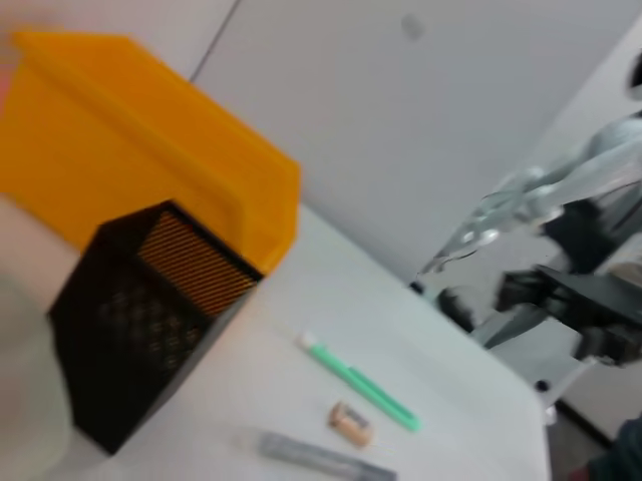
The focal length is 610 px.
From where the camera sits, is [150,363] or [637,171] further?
[637,171]

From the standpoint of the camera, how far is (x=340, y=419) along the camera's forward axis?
458 mm

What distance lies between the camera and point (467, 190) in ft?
2.554

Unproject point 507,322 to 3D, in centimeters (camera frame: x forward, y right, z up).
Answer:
(203.2, 63.7, -26.3)

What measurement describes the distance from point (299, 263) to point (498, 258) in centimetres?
193.2

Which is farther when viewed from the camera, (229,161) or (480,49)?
(480,49)

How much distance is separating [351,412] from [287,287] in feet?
0.532

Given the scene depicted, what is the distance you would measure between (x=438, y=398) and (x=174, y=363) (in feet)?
1.215

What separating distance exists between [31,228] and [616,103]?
2.262m

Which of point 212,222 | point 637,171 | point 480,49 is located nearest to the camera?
point 212,222

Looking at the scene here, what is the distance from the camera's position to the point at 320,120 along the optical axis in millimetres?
796

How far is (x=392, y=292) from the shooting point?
74.7cm

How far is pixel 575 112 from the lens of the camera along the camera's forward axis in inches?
89.40

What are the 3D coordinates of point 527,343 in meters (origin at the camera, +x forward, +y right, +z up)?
(1.986, 0.686, -0.325)

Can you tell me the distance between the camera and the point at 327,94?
2.573 ft

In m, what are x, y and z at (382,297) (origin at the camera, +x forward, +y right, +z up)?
(0.716, 0.080, -0.064)

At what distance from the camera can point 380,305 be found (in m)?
0.694

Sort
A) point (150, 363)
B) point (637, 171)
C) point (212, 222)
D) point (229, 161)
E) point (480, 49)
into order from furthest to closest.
point (637, 171) → point (480, 49) → point (229, 161) → point (212, 222) → point (150, 363)

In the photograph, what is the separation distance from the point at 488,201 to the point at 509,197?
0.081 meters

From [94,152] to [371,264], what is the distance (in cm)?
44.0

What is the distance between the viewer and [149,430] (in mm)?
357

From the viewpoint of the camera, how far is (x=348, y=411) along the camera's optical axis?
470 millimetres

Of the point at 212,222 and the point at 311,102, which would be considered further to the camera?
the point at 311,102
